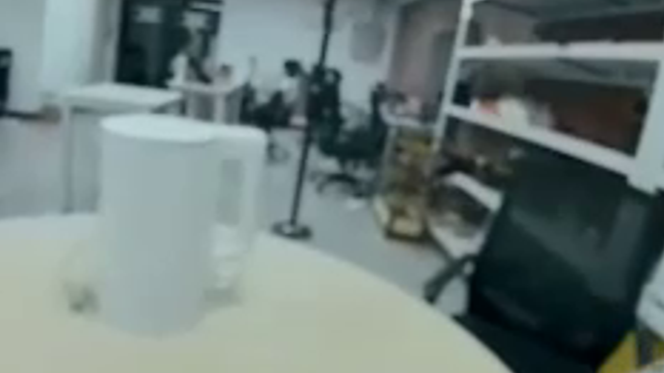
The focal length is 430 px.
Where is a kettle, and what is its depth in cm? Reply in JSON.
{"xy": [161, 220], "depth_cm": 46.2}
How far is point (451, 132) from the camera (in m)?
3.173
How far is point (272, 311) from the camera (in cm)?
59.3
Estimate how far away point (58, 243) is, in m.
0.645
